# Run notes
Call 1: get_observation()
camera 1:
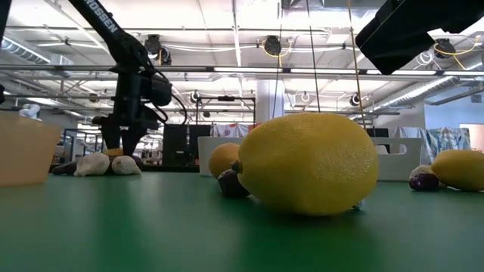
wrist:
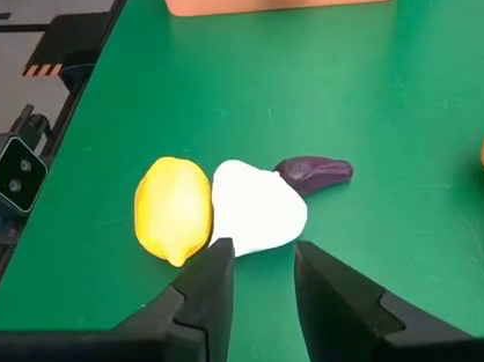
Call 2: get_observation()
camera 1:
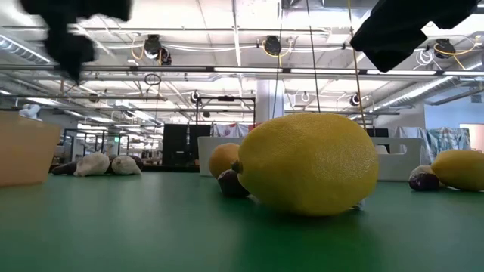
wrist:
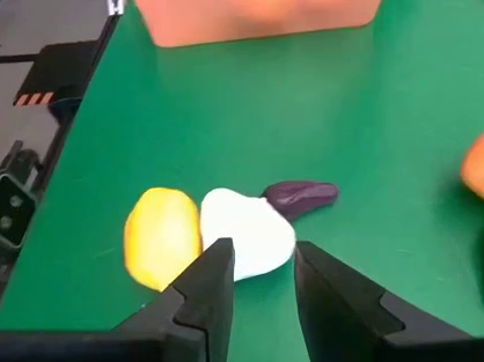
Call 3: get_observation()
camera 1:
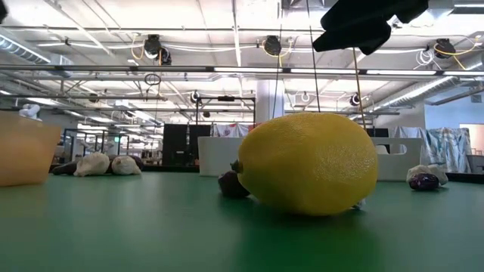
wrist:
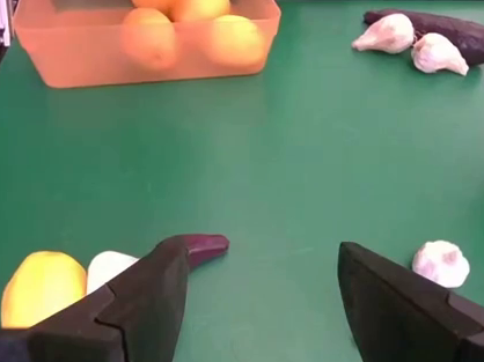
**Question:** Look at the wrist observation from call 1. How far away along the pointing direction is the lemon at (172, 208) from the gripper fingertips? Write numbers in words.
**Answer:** Ten centimetres.

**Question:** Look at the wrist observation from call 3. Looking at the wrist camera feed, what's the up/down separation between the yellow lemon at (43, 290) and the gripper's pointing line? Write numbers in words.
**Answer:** Seven centimetres down.

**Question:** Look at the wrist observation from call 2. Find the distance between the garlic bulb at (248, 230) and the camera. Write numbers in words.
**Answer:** Twenty-one centimetres.

